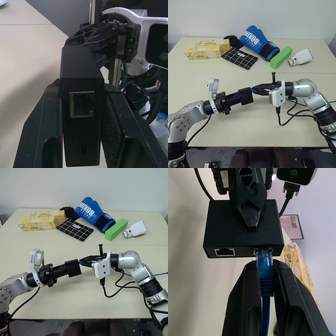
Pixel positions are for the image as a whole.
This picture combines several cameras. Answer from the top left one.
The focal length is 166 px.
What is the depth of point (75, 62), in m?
0.088
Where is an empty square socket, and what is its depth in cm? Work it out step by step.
Location: (80, 103)
Edges: (81, 91), (82, 117)
Size in the image = √((82 − 81)² + (117 − 91)²) = 26 px
True size ≈ 1.2 cm
Distance from the camera = focal length × true size ÷ size in the image = 166 × 1.2 ÷ 26 = 7.7 cm
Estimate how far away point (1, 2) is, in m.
0.408
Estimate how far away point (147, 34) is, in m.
0.156
